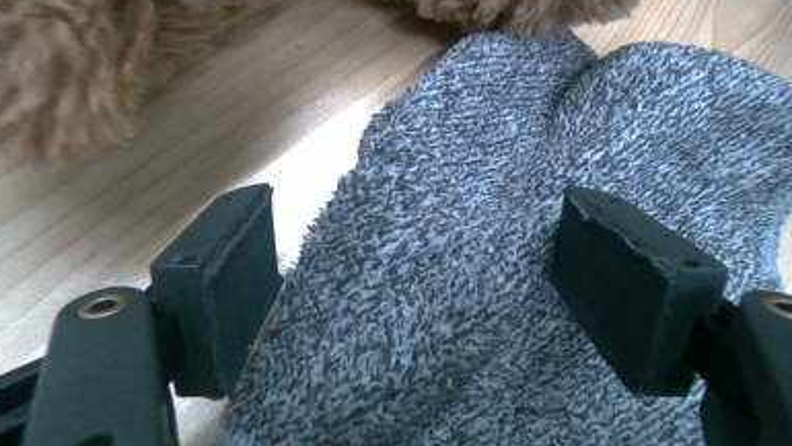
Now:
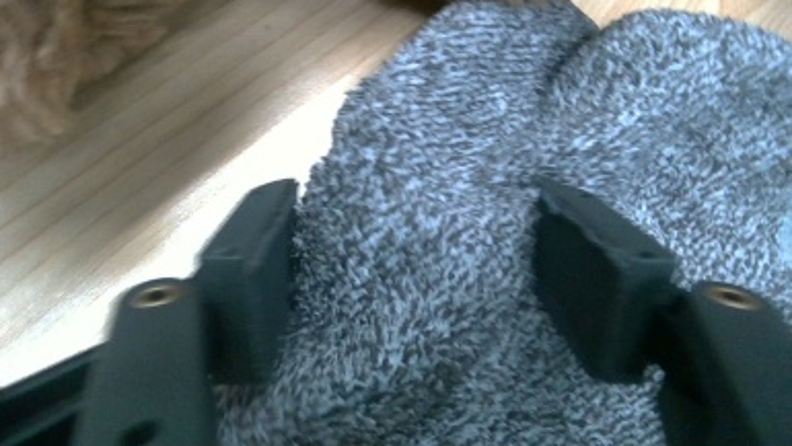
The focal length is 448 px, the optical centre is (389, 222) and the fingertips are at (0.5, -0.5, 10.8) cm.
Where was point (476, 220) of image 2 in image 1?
[480, 233]
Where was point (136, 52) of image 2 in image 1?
[185, 67]
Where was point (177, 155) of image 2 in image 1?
[218, 159]
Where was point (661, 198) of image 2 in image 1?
[656, 211]
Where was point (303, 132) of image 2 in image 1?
[329, 143]
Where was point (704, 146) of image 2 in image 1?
[694, 165]
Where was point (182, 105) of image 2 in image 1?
[221, 115]
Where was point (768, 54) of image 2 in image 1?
[750, 83]
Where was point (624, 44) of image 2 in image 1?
[622, 72]
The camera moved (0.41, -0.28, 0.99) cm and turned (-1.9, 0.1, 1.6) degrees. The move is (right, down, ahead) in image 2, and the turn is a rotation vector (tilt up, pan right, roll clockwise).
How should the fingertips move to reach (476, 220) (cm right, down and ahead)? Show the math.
In image 1: (480, 233)
Lens distortion: small
Without the rotation = (480, 233) rotated by (1.9, -0.1, -1.6) degrees = (479, 216)
Parallax in y = 216 - 220 = -4 px, too small to triangulate
Depth by eye ≈ 8.8 cm
Right of the camera = (x - centre x) * depth / focal length = (476 - 389) * 8.8 / 448 = 1.7 cm
Down from the camera = (y - centre y) * depth / focal length = (220 - 222) * 8.8 / 448 = 0.0 cm
Offset = (right, down, depth) - fingertips = (1.7, 0.0, 8.8) - (0.5, -0.5, 10.8) = (1.2, 0.5, -2.0) cm
Between the fingers? yes
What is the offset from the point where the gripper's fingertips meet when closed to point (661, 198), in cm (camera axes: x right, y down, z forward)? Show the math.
In image 1: (656, 211)
Lens distortion: small
Without the rotation = (656, 211) rotated by (1.9, -0.1, -1.6) degrees = (655, 189)
Parallax in y = 189 - 198 = -9 px, too small to triangulate
Depth by eye ≈ 10.1 cm
Right of the camera = (x - centre x) * depth / focal length = (661 - 389) * 10.1 / 448 = 6.1 cm
Down from the camera = (y - centre y) * depth / focal length = (198 - 222) * 10.1 / 448 = -0.5 cm
Offset = (right, down, depth) - fingertips = (6.1, -0.5, 10.1) - (0.5, -0.5, 10.8) = (5.6, 0.0, -0.7) cm
Between the fingers? no
